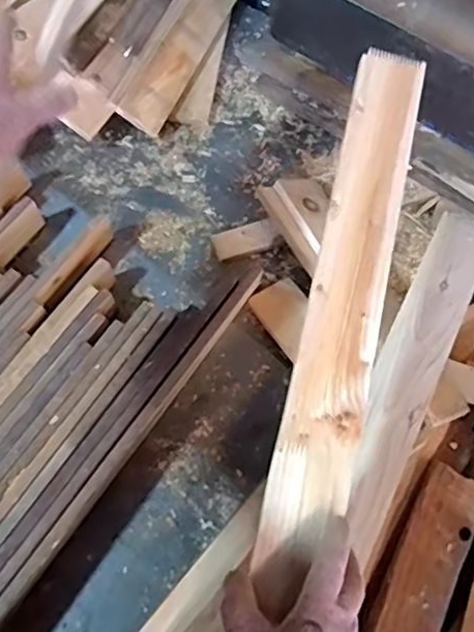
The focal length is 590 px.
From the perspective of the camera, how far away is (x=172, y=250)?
0.816 meters

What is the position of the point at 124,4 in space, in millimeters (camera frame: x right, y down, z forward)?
(-172, -478, 862)

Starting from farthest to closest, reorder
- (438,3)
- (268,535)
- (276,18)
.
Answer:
(276,18), (438,3), (268,535)

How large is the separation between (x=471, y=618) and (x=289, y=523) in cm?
22.0

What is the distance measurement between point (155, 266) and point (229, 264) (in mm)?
101

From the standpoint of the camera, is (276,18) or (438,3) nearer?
(438,3)

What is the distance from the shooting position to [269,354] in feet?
2.527

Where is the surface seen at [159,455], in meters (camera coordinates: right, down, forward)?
(-0.091, 0.163, 0.725)

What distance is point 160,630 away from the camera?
0.617m

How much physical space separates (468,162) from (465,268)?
216 millimetres

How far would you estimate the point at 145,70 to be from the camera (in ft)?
2.859

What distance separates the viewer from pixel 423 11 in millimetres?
651

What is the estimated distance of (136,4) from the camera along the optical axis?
0.870 metres

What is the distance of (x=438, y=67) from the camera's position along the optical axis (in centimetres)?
64.0

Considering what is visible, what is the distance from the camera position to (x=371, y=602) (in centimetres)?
59.4

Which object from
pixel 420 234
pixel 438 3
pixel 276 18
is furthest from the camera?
pixel 420 234

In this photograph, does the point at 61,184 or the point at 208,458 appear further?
the point at 61,184

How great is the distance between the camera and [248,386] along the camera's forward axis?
29.82 inches

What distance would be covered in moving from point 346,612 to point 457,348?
0.398 metres

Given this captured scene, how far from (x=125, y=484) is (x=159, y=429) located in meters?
0.072

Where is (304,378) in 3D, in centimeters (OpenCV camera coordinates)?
(5.9, 5.2, 52.3)

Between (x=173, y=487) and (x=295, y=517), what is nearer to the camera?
(x=295, y=517)

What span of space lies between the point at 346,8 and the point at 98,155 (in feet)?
1.365
